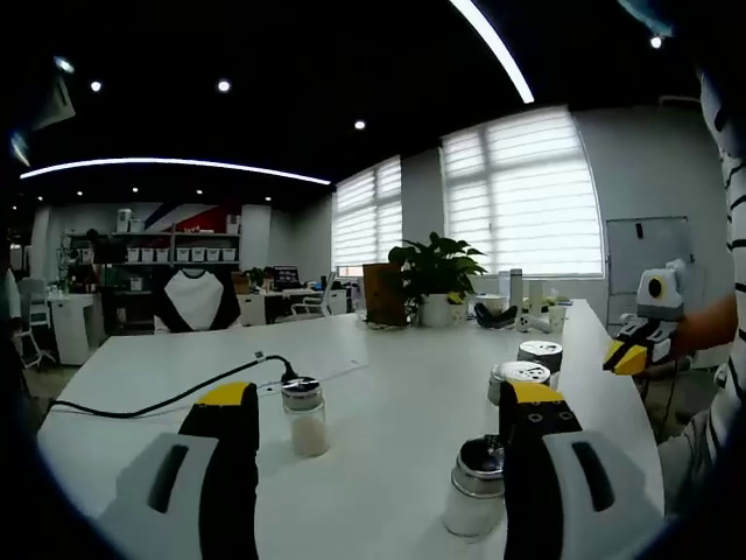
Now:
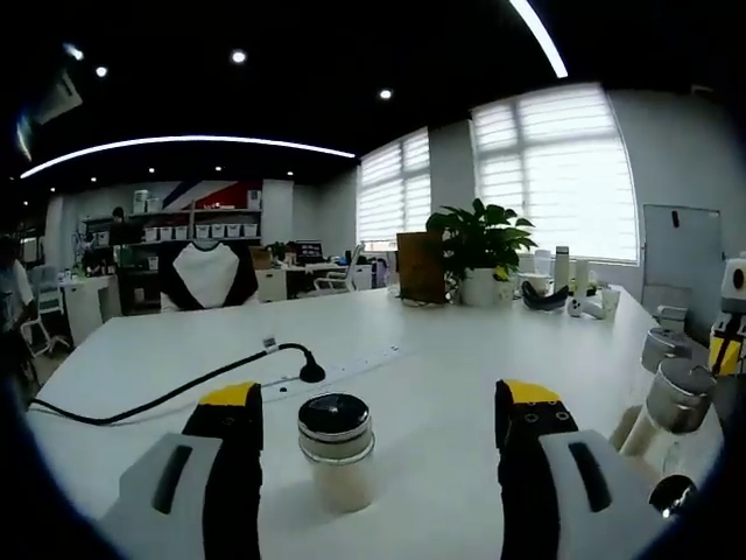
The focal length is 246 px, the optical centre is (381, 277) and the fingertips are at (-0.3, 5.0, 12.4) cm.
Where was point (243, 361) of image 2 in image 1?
[235, 370]
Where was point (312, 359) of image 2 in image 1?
[290, 368]
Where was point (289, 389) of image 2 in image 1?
[274, 389]
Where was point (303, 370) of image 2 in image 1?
[283, 376]
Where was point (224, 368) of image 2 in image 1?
[219, 376]
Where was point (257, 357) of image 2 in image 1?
[248, 366]
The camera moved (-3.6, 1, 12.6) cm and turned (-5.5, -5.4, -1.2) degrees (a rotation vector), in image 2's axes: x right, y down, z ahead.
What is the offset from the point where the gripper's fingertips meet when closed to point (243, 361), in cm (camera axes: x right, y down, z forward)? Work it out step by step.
Same point in image 1: (235, 370)
Lens distortion: too large to triangulate
Estimated depth ≈ 25.4 cm
Right of the camera ≈ -16.9 cm
Down from the camera ≈ 10.2 cm
Offset = (right, down, depth) - fingertips = (-16.9, 10.2, 25.4) - (-0.3, 5.0, 12.4) = (-16.6, 5.2, 13.0) cm
Is that point where the fingertips would close? no
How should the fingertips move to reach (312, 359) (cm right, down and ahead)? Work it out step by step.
Same point in image 1: (290, 368)
Lens distortion: too large to triangulate
Estimated depth ≈ 31.9 cm
Right of the camera ≈ -9.5 cm
Down from the camera ≈ 11.5 cm
Offset = (right, down, depth) - fingertips = (-9.5, 11.5, 31.9) - (-0.3, 5.0, 12.4) = (-9.2, 6.5, 19.5) cm
Is that point where the fingertips would close? no
